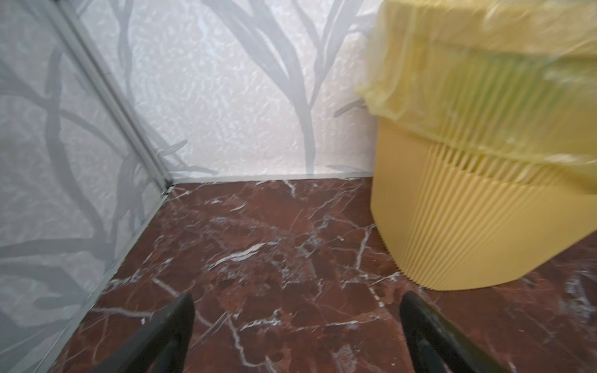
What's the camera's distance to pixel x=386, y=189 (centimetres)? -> 30.9 cm
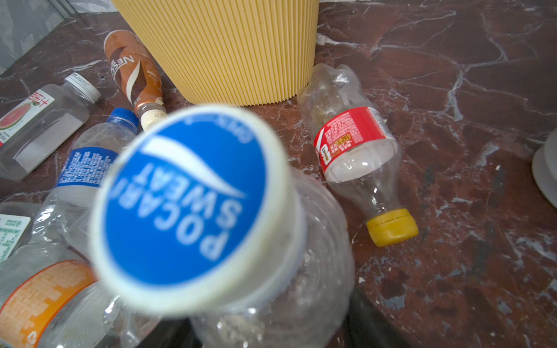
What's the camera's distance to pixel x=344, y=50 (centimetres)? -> 28.0 cm
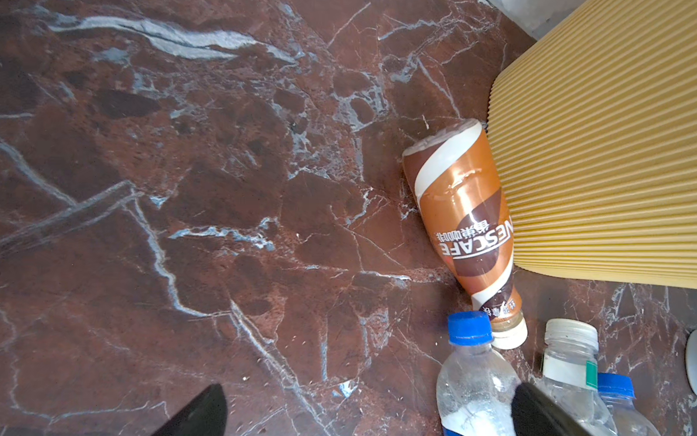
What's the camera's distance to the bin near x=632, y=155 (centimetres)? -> 15.9 cm
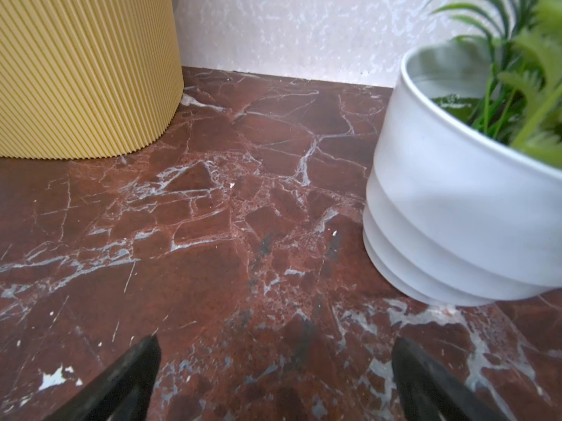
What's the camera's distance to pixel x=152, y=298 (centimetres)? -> 15.3 cm
